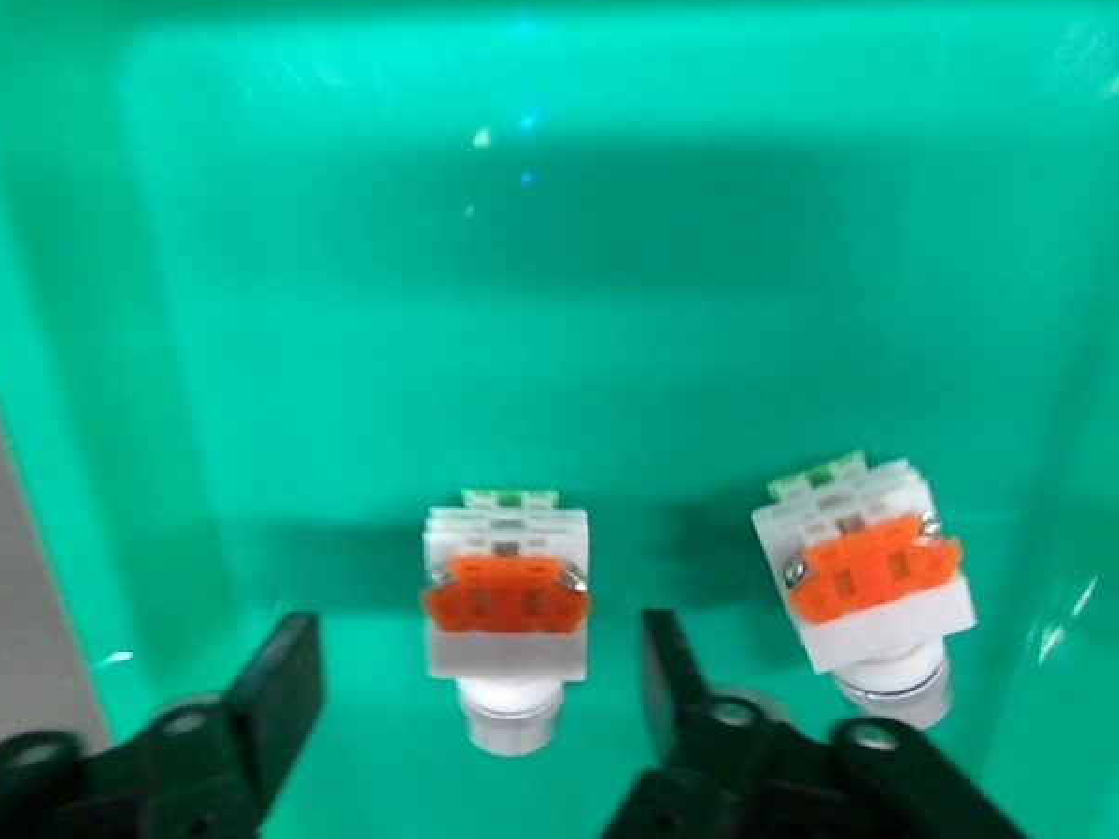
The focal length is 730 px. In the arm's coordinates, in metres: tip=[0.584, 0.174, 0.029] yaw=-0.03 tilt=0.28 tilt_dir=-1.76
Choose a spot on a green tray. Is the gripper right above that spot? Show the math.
Green tray: at (297, 223)
Going straight down, the gripper lands at: (481, 672)
Gap right in the image ~ -0.038 m
Gap up in the image ~ 0.097 m
Image right, in the arm's axes = (cos(yaw), sin(yaw)) = (cos(-0.03), sin(-0.03)) = (1.000, -0.030)
Image up, in the arm's axes = (-sin(yaw), cos(yaw)) = (0.030, 1.000)
Move = gap right * image right + gap up * image up = -0.038 * (1.000, -0.030) + 0.097 * (0.030, 1.000) = (-0.035, 0.098) m
Target = tip + move = (0.584, 0.174) + (-0.035, 0.098) = (0.549, 0.272) m
Distance to move = sqrt((-0.035)**2 + 0.098**2) = 0.104 m
Lined up (within 0.02 m)? 0.104 >= 0.02, so no
